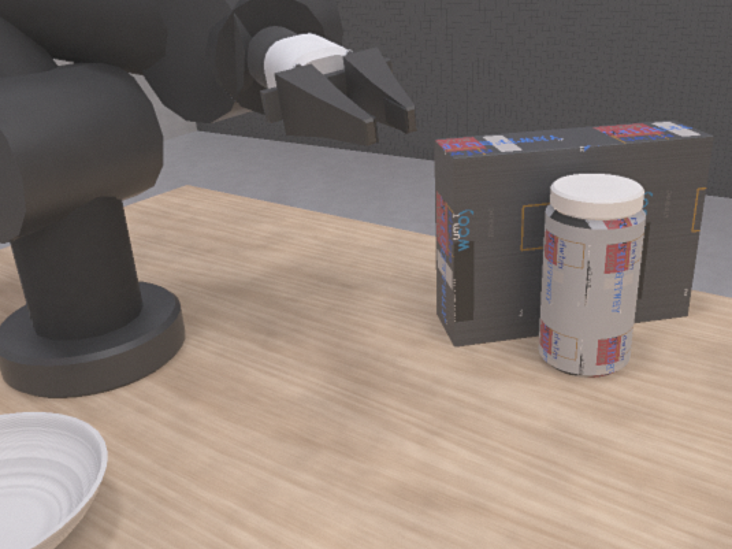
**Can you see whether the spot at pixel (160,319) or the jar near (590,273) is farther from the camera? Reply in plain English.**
My answer is the spot at pixel (160,319).

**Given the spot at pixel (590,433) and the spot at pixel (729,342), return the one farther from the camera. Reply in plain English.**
The spot at pixel (729,342) lies farther out.

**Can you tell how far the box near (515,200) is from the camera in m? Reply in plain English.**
0.552 metres from the camera.

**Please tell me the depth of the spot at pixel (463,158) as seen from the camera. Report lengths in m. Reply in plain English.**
0.532 metres.

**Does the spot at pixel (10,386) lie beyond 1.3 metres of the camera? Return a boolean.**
False

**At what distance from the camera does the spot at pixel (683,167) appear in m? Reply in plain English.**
The depth is 0.562 metres.

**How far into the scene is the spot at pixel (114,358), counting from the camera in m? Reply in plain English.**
Estimated at 0.557 metres.

